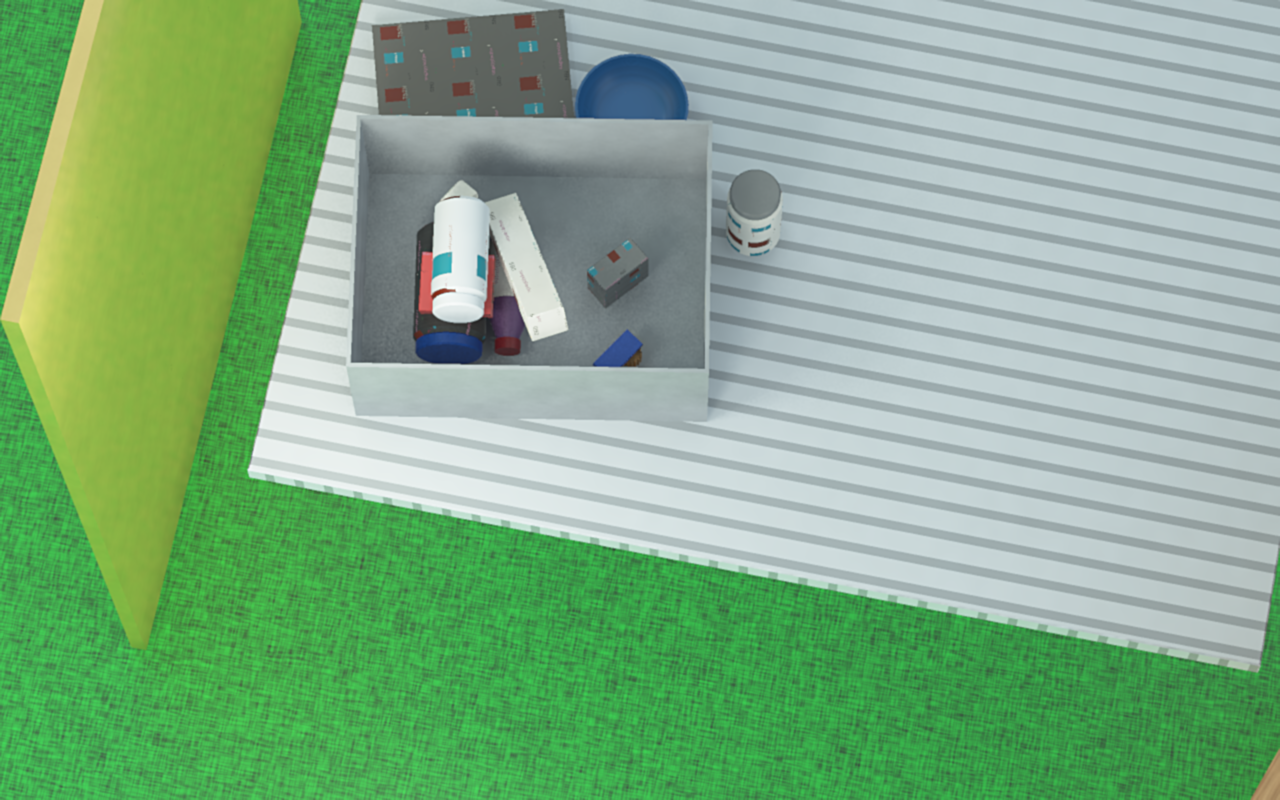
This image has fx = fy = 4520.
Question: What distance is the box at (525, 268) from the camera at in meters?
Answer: 5.05 metres

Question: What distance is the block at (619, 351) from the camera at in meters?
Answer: 5.13 metres

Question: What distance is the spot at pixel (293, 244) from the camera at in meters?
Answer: 6.14 metres

